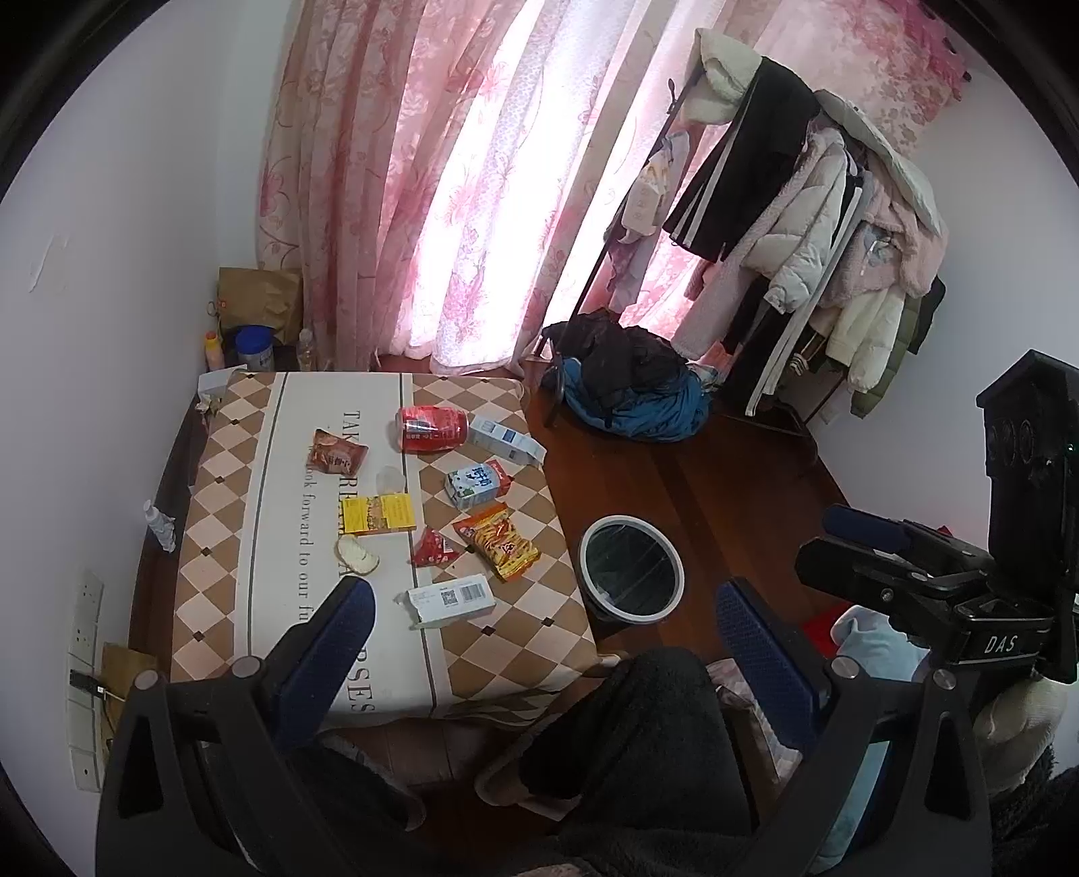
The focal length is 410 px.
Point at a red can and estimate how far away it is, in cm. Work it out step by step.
Pixel: (433, 427)
Edges: (396, 429), (469, 429)
Span in the image = 469 - 396 = 73 px
True span ~ 11.2 cm
Distance from the camera = focal length * true span / span in the image = 410 * 11.2 / 73 = 62.9 cm
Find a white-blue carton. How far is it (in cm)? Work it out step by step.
Pixel: (506, 439)
Edges: (469, 427), (544, 459)
Span in the image = sqrt((544 - 469)**2 + (459 - 427)**2) = 82 px
True span ~ 13.0 cm
Distance from the camera = focal length * true span / span in the image = 410 * 13.0 / 82 = 65.0 cm
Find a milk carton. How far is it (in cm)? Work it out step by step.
Pixel: (477, 484)
Edges: (448, 495), (505, 472)
Span in the image = sqrt((505 - 448)**2 + (495 - 472)**2) = 61 px
True span ~ 9.2 cm
Distance from the camera = focal length * true span / span in the image = 410 * 9.2 / 61 = 61.8 cm
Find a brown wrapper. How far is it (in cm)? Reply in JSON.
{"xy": [336, 454], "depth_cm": 55.1}
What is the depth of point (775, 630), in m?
0.081
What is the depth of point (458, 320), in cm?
124.1
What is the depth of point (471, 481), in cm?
58.9
